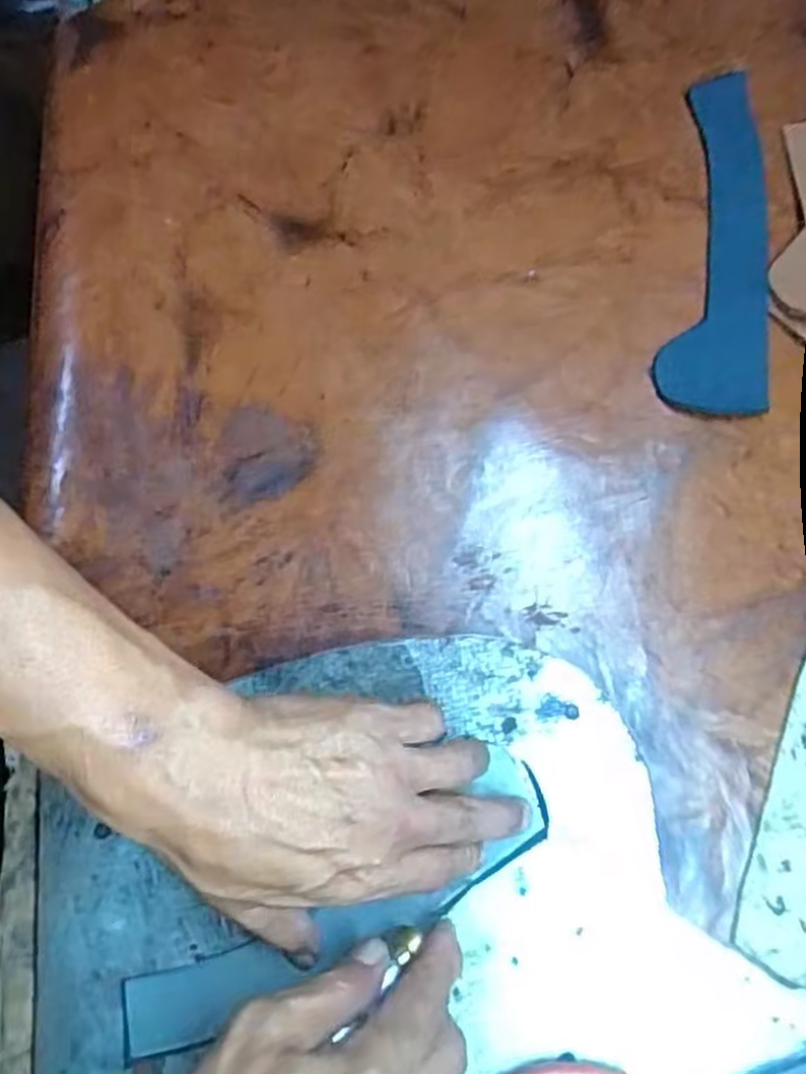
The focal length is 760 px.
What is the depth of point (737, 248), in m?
0.42
